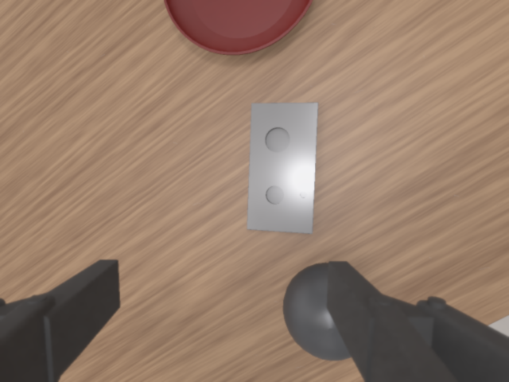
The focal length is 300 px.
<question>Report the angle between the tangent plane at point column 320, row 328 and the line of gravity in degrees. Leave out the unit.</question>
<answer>80</answer>
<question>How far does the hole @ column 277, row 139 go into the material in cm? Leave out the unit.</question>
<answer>0.6</answer>
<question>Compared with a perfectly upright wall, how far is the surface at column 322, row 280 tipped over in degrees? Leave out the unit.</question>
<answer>34</answer>
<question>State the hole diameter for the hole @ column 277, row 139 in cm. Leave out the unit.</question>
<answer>2.0</answer>
